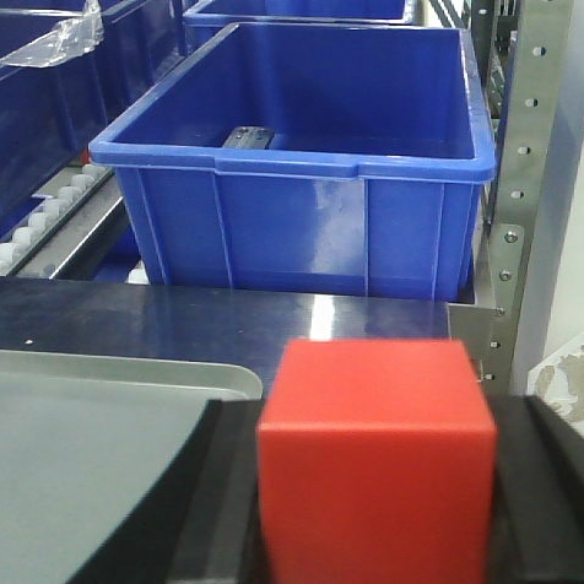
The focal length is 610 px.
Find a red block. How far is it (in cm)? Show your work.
Pixel: (376, 466)
Edge pixels: (258, 463), (495, 463)
Size in the image = 495 - 258 = 237 px
Actual size ≈ 3.1 cm
Depth = focal length · actual size / size in the image = 610 · 3.1 / 237 = 8.0 cm
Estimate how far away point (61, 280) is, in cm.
58.5
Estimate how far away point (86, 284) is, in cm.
58.3
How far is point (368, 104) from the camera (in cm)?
92.5
